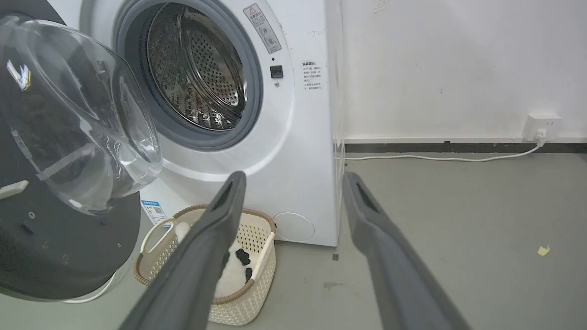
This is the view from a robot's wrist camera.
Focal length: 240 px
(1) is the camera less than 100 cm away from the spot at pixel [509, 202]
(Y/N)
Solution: Y.
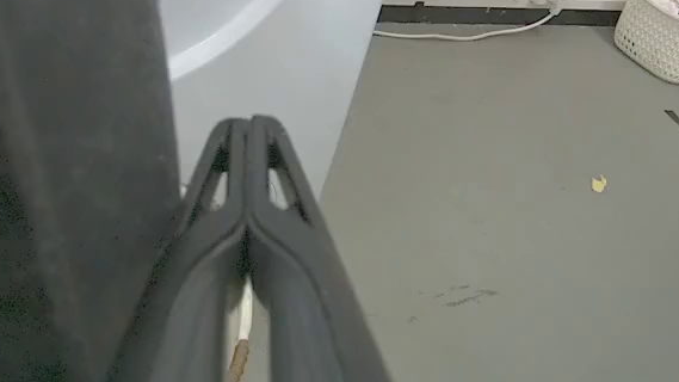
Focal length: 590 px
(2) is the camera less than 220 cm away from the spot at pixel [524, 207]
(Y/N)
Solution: Y.
